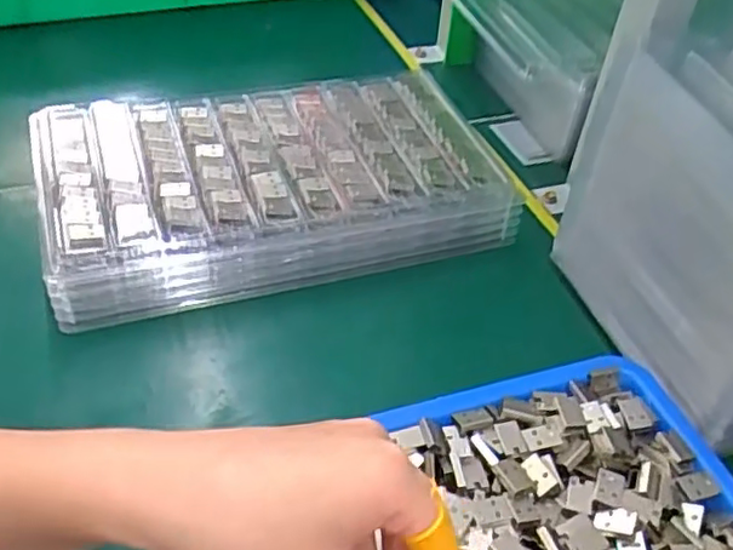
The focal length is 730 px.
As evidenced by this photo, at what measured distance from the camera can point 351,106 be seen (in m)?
0.539

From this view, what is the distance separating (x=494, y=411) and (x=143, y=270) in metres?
0.209

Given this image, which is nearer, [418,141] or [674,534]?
[674,534]

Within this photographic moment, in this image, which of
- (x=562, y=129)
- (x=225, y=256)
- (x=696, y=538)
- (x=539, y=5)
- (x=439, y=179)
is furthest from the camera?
(x=539, y=5)

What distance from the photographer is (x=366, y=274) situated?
0.474 metres

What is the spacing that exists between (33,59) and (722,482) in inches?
26.37

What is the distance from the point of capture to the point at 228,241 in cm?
43.6

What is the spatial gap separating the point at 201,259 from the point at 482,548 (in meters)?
0.222

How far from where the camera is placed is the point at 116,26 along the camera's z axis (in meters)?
0.717

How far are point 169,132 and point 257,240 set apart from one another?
0.390 ft

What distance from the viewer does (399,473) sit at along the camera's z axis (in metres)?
0.254

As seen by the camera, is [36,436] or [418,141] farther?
[418,141]

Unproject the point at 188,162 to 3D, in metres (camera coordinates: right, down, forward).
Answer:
(-0.116, -0.073, 0.478)

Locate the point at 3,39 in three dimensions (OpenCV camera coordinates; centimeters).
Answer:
(-34.6, -22.4, 69.7)

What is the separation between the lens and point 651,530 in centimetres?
33.1

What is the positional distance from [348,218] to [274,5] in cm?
42.8

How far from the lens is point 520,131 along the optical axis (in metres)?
0.607

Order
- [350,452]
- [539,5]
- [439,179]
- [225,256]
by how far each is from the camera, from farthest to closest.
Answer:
[539,5] → [439,179] → [225,256] → [350,452]

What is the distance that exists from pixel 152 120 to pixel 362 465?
1.141 feet

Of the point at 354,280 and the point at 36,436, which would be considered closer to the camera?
the point at 36,436

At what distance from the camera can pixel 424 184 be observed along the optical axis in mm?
481

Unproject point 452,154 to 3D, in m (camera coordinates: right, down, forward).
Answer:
(0.059, -0.083, 0.505)

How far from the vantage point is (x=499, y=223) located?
48.8cm
